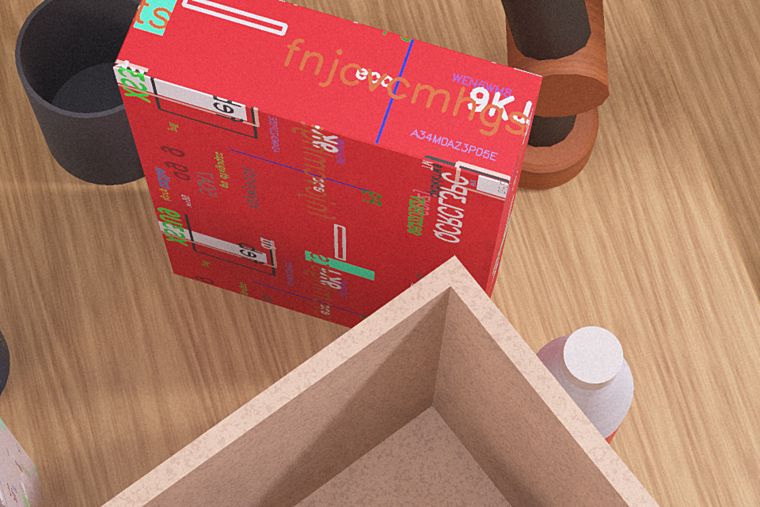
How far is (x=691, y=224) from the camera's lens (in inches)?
42.59

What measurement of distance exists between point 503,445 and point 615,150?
250mm

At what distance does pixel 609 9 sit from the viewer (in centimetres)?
113.5

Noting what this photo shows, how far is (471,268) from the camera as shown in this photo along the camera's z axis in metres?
0.90

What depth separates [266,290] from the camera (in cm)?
103.7

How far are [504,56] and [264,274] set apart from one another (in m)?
0.23

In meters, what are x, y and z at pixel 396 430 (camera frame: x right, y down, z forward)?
(0.010, 0.106, 1.026)

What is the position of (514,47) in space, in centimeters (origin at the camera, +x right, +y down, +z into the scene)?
(7.6, -11.6, 96.8)

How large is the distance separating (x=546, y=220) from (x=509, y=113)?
295 millimetres

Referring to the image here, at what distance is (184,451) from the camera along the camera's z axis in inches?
31.55

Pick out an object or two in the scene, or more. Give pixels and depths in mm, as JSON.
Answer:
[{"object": "mug", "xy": [82, 81], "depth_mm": 1107}]

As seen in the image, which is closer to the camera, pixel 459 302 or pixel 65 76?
pixel 459 302

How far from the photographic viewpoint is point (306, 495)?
3.316ft

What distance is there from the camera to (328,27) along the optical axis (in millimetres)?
808

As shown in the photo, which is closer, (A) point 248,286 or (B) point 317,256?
(B) point 317,256

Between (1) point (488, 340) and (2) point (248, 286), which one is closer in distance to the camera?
(1) point (488, 340)

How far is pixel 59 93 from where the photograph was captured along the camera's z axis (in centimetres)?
110.3

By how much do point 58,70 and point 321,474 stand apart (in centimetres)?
31.2
